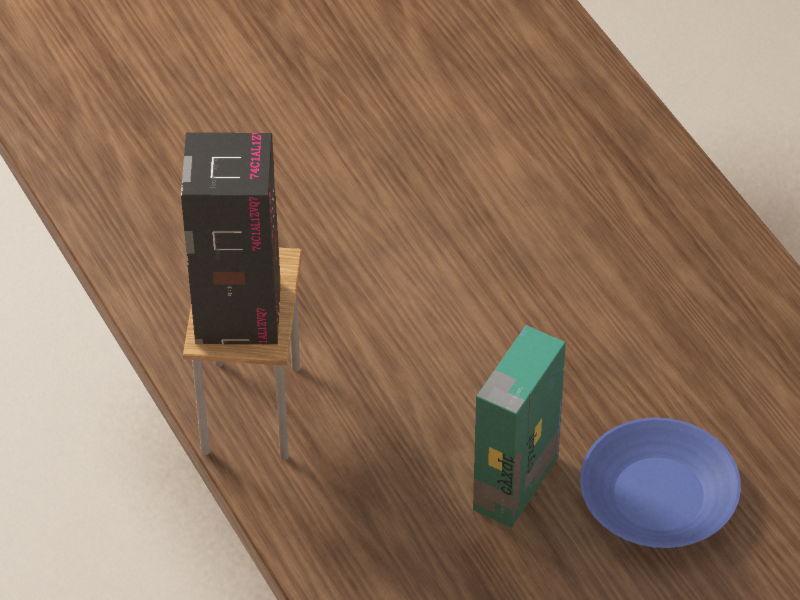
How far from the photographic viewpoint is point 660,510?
260.8 cm

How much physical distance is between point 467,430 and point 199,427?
252mm

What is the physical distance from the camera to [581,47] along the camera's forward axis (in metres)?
2.990

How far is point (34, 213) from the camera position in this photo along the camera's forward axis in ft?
12.077

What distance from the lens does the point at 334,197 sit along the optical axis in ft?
9.377

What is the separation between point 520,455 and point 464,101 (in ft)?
1.758

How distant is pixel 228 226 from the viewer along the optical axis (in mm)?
2408

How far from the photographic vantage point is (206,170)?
7.860 ft

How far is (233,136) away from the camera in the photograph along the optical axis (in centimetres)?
242.0

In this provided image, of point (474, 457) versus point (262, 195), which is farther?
point (474, 457)

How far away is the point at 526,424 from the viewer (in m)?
2.509

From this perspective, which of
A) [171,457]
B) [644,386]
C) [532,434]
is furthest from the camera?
[171,457]

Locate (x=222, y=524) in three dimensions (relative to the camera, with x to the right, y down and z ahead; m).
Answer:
(-0.210, 0.265, 3.369)

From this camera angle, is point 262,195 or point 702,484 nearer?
point 262,195

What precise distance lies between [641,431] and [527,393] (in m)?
0.206

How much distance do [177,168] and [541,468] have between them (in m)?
0.531

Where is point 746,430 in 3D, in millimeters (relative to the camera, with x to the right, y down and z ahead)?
(324, 122, 2671)
